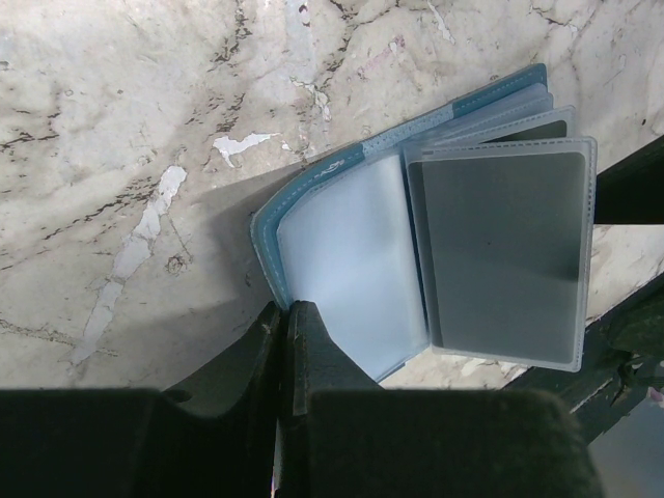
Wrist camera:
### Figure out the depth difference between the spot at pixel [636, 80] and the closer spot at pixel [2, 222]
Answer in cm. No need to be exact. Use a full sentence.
In this image, the spot at pixel [636, 80] is behind the spot at pixel [2, 222] by roughly 14 cm.

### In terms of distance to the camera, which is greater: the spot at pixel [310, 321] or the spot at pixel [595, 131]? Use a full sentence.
Checking the spot at pixel [310, 321] against the spot at pixel [595, 131], the farther from the camera turns out to be the spot at pixel [595, 131].

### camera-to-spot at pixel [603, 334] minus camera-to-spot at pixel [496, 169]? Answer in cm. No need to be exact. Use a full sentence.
Relative to the camera, the spot at pixel [603, 334] is deeper than the spot at pixel [496, 169] by 18 cm.

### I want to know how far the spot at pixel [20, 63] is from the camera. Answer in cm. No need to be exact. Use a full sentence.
The camera is separated from the spot at pixel [20, 63] by 10 cm.

